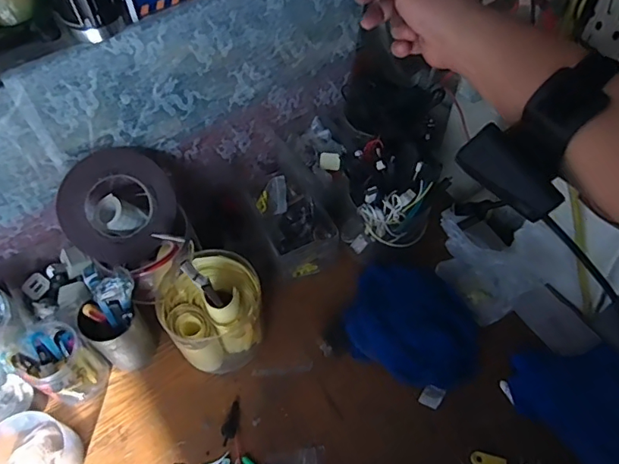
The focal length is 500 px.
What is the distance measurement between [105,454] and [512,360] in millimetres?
526

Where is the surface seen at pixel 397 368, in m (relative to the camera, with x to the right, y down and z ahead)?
(0.115, 0.178, 0.650)

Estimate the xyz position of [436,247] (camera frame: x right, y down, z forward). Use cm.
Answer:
(18.3, 2.2, 72.1)

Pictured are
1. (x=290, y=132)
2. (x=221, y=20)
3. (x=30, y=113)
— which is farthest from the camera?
(x=290, y=132)

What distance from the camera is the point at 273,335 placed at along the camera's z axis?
0.695 meters

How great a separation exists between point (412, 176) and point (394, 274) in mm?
147

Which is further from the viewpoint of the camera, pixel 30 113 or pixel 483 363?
pixel 483 363

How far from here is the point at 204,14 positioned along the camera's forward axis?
1.872 feet

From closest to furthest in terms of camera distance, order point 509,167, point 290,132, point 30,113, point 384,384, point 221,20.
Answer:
1. point 509,167
2. point 30,113
3. point 221,20
4. point 384,384
5. point 290,132

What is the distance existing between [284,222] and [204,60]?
0.241 metres

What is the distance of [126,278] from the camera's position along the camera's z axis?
22.11 inches

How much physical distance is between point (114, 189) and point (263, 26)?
0.942 feet

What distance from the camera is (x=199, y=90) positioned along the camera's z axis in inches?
25.04

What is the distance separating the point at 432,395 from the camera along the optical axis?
63.8cm

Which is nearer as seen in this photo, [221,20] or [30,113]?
[30,113]

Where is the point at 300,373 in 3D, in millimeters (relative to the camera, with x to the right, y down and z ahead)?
(-12, 185, 653)

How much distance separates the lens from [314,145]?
0.777 m

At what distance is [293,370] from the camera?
0.656 meters

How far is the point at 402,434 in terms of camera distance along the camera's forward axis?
617mm

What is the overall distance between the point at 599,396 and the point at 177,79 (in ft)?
2.104

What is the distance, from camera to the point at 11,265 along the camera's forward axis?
0.639m

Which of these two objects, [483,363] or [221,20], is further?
[483,363]

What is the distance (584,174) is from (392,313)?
0.380 m
